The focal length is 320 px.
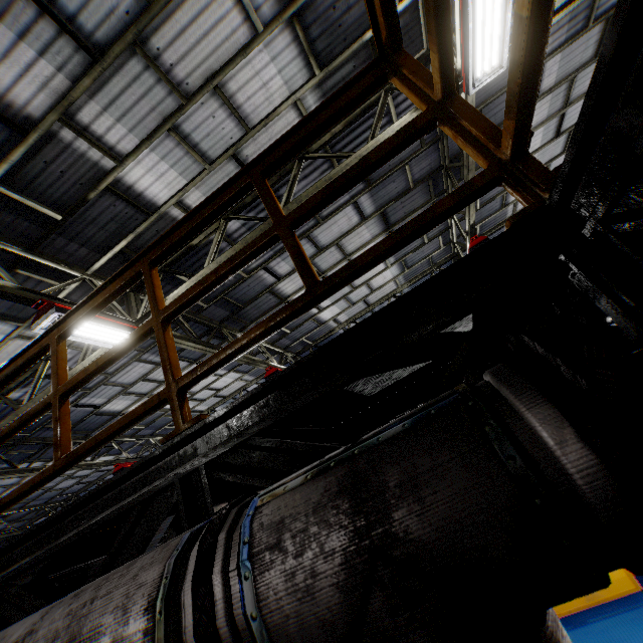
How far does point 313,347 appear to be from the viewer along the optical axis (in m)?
14.1

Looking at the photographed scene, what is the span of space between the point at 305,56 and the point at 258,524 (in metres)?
6.16

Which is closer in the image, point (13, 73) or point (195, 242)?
point (13, 73)

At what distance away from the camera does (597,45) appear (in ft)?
23.1

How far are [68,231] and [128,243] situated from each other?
93cm

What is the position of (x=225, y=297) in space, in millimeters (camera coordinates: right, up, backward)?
(-2628, 647, -8805)

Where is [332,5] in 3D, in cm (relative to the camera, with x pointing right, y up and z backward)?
(15, 448, -456)

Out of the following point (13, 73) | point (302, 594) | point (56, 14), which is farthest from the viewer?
point (13, 73)

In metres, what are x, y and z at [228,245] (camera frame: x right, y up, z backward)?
(-2.14, 1.75, -7.40)

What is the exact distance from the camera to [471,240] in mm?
9391

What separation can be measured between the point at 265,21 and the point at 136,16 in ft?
5.33

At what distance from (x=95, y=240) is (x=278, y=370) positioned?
6425 millimetres

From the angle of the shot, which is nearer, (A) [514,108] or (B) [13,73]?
(A) [514,108]

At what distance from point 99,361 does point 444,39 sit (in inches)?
102

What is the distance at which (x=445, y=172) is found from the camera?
320 inches

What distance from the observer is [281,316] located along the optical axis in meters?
1.64

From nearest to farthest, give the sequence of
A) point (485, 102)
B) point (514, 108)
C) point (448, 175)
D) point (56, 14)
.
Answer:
point (514, 108), point (56, 14), point (485, 102), point (448, 175)

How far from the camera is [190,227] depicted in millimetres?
2160

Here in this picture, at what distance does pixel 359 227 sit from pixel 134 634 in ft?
28.3

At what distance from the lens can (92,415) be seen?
1116cm

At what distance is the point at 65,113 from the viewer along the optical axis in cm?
434

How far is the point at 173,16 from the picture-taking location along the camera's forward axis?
400 centimetres

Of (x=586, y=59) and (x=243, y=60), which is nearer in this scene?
(x=243, y=60)
